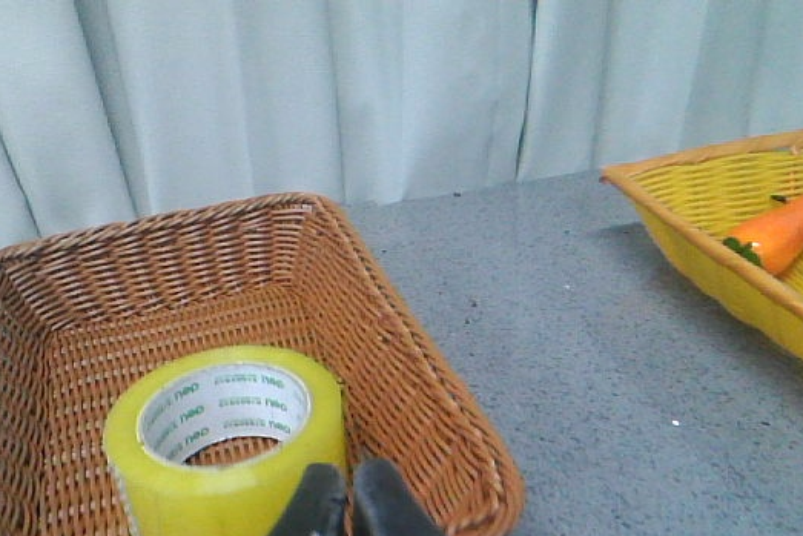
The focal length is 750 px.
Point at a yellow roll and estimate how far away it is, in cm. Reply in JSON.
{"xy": [198, 518], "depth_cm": 30.9}
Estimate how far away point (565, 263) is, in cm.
57.5
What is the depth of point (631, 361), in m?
0.468
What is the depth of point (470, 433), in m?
0.325
